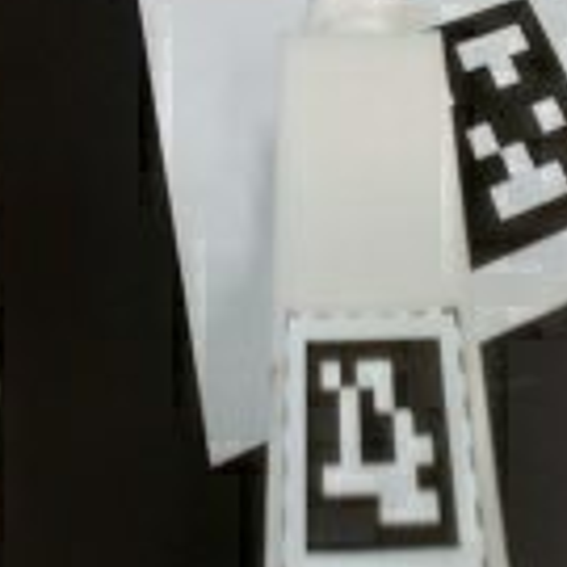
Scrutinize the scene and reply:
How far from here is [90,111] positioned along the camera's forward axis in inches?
6.48

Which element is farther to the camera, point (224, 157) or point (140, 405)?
point (224, 157)

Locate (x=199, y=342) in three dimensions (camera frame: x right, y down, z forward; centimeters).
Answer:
(-1.7, 0.7, 13.5)

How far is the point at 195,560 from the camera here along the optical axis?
117mm

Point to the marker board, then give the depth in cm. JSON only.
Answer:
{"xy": [543, 39], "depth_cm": 17.1}

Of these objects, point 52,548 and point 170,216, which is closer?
point 52,548

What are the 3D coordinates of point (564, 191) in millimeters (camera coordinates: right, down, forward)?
(65, -12, 149)

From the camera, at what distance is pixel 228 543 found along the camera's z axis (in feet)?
0.385

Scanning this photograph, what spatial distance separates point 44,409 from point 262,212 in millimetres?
50

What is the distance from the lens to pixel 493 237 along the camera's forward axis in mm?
144

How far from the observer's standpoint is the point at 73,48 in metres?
0.175

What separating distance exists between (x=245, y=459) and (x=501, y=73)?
0.294ft

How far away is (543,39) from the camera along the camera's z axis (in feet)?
0.560

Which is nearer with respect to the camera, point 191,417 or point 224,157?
point 191,417

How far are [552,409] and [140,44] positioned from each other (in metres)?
0.112

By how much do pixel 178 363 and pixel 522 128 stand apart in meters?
0.088

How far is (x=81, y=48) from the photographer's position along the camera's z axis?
0.572 feet

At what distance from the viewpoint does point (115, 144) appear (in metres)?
0.160

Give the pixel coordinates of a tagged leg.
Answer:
(392, 333)
